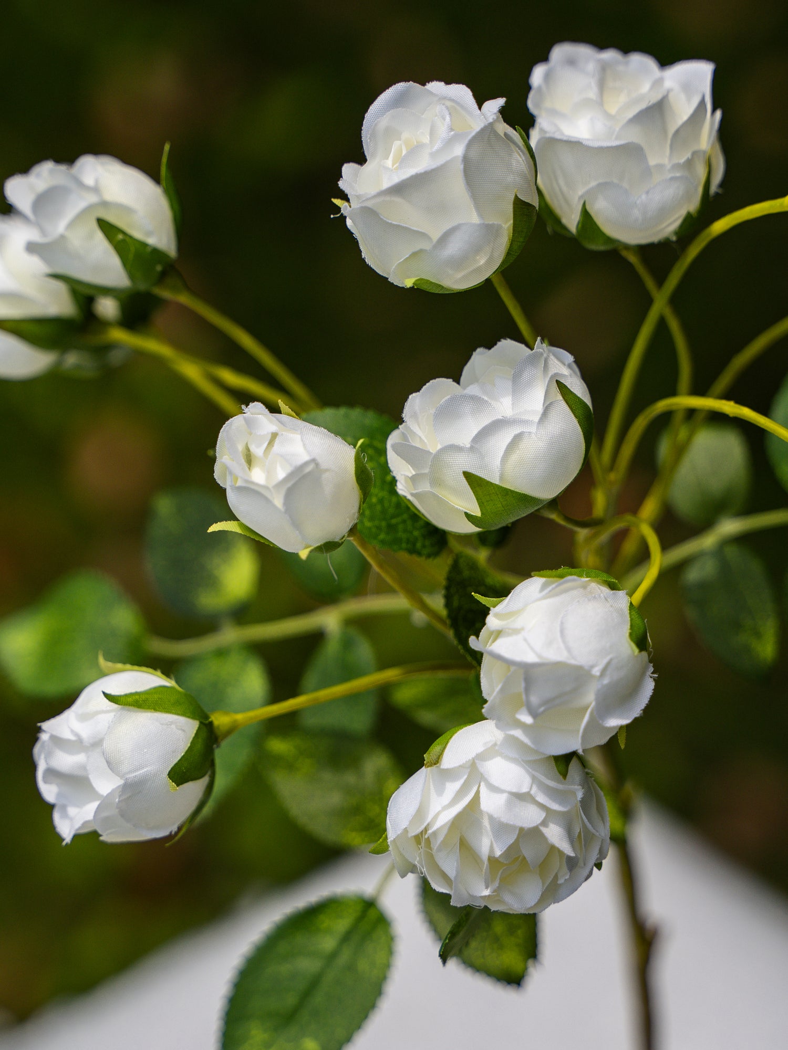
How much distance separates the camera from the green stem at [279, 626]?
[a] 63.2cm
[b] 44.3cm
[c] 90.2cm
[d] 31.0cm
[d] 31.0cm
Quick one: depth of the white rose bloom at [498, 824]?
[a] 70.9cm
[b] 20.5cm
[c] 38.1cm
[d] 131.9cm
[b] 20.5cm
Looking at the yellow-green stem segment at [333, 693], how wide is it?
0.2cm
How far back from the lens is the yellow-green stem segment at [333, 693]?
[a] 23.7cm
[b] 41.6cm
[a] 23.7cm
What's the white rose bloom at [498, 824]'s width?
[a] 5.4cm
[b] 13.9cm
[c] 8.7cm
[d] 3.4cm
[d] 3.4cm
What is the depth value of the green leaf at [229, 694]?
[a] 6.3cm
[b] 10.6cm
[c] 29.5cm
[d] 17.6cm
[c] 29.5cm
